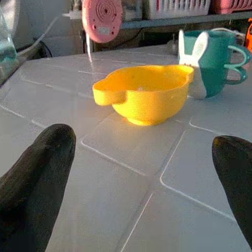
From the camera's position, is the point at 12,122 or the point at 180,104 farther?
the point at 12,122

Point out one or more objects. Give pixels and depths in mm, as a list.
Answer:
- bowl (143, 96): 236 mm

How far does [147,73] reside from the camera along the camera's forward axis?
324 mm

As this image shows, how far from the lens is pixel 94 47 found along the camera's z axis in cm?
72.9

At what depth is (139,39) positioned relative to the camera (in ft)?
3.193

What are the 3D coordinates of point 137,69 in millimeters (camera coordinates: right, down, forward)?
(17, -86, 323)

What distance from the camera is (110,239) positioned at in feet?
0.499

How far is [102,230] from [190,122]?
0.594ft

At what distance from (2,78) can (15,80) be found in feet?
0.136

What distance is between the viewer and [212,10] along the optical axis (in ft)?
2.545

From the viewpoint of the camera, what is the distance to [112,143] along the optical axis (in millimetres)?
256

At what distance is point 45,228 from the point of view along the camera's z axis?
70 millimetres

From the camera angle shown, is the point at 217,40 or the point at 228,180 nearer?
the point at 228,180

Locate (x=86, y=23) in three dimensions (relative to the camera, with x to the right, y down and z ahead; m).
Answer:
(-0.114, -0.297, 0.617)

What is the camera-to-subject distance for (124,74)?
31.7 cm

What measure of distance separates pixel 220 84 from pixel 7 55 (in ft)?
2.123

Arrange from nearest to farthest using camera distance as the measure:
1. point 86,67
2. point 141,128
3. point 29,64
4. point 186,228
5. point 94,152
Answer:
point 186,228, point 94,152, point 141,128, point 86,67, point 29,64

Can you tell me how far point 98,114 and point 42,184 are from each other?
25.9 centimetres
